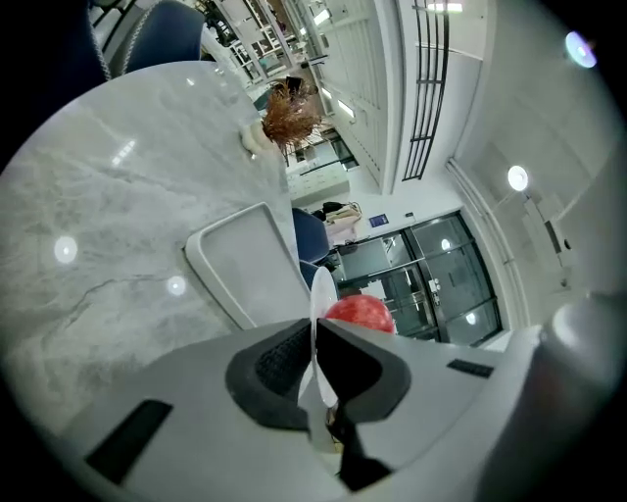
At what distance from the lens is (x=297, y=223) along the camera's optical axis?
38.05 inches

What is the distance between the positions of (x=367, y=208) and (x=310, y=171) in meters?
2.21

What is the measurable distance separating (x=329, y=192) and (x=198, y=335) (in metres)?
4.17

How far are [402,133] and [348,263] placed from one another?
10.000ft

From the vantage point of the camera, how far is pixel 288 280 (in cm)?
40.5

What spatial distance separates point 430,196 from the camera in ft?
10.64

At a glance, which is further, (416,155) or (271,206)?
(416,155)

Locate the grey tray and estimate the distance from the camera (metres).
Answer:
(245, 265), 0.261 metres

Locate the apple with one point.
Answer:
(361, 312)

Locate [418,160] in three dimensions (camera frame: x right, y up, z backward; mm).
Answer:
(2667, 2205, -2919)

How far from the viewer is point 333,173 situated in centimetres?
386.1

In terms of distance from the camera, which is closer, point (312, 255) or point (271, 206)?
point (271, 206)

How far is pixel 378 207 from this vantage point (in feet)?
11.77

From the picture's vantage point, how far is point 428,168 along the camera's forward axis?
3.18 m

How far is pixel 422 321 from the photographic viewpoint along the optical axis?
8.984ft

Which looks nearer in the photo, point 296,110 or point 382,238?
point 296,110

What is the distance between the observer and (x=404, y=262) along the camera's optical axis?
3282 millimetres

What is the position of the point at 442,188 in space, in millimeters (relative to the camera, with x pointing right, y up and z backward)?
(3615, 1658, -3176)

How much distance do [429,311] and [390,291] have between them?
1058 millimetres
